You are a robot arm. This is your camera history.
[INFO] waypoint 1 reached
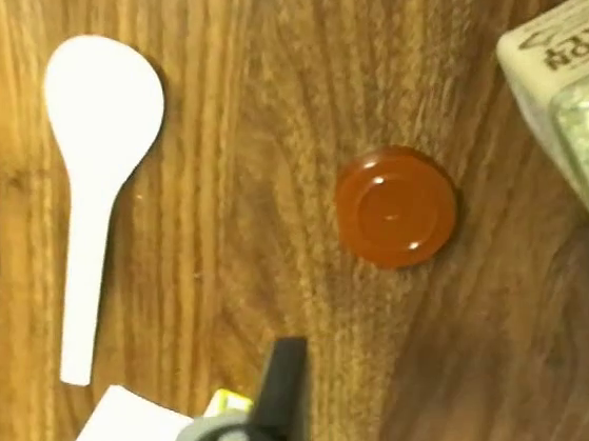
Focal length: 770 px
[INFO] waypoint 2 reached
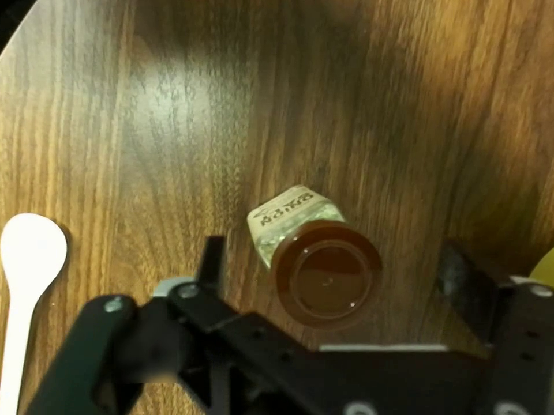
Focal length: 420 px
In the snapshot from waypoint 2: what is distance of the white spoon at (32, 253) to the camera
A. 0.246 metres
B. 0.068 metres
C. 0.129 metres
A. 0.246 metres
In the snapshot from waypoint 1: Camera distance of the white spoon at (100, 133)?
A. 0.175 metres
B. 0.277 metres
B. 0.277 metres
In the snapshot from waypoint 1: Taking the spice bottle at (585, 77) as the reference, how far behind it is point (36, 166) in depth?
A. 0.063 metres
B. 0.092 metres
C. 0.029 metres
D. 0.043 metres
B. 0.092 metres
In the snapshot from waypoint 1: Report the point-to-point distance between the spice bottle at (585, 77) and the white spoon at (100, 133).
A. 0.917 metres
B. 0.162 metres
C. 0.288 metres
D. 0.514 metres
B. 0.162 metres
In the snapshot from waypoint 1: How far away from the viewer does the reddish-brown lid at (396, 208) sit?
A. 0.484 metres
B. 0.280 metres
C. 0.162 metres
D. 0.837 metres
B. 0.280 metres
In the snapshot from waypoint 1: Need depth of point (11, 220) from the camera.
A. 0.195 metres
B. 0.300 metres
B. 0.300 metres
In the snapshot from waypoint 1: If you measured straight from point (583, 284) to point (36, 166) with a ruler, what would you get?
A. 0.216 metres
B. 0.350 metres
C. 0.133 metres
A. 0.216 metres
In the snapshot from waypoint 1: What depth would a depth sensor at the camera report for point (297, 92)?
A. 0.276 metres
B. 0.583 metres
A. 0.276 metres
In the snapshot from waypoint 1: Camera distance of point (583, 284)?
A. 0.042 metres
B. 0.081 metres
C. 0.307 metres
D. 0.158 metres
C. 0.307 metres
